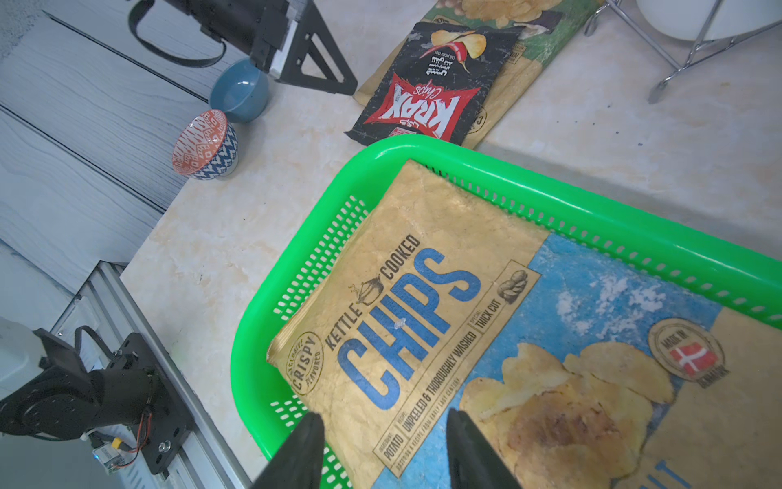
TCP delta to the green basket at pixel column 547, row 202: 10.9 cm to the right, then 3.7 cm up, then 12.2 cm forward
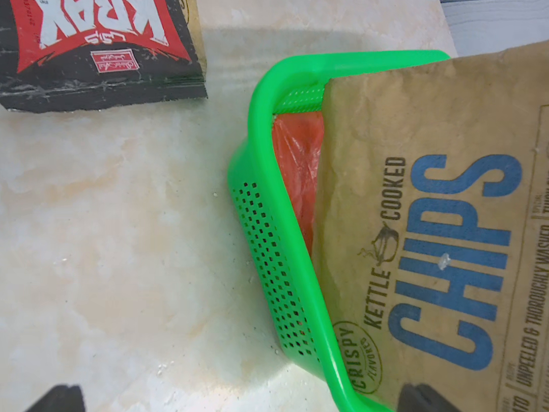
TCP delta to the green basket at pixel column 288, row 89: 4.2 cm to the right, then 4.3 cm up, then 19.1 cm forward
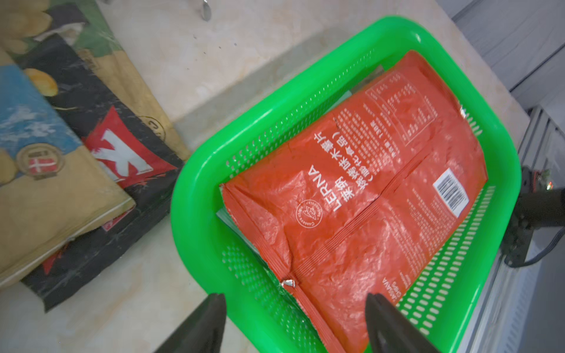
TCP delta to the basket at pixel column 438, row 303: 15.1 cm to the right, then 10.0 cm down, then 6.6 cm forward
